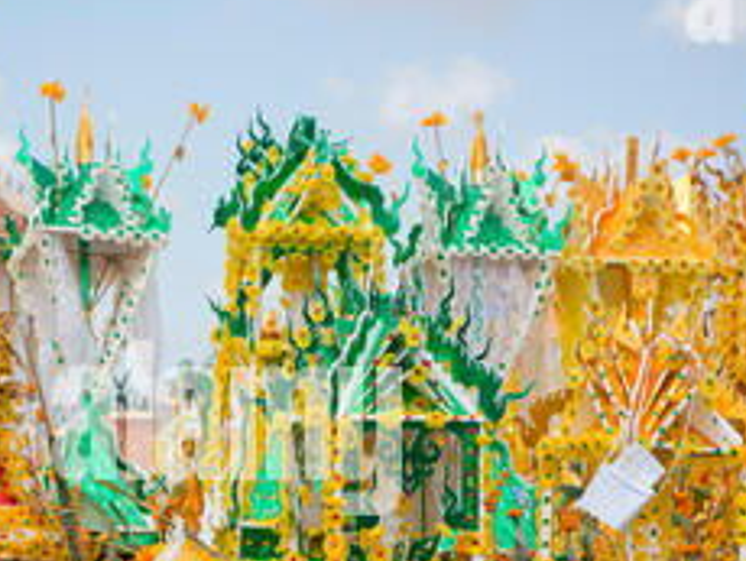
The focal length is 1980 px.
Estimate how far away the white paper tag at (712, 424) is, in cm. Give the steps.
Opposite edges: (690, 402), (742, 446)
Real size: about 26.5 cm
Size in pixels = sqrt((742 - 690)^2 + (446 - 402)^2) = 68 px
Distance = focal length * real size / size in pixels = 1980 * 26.5 / 68 = 771.6 cm
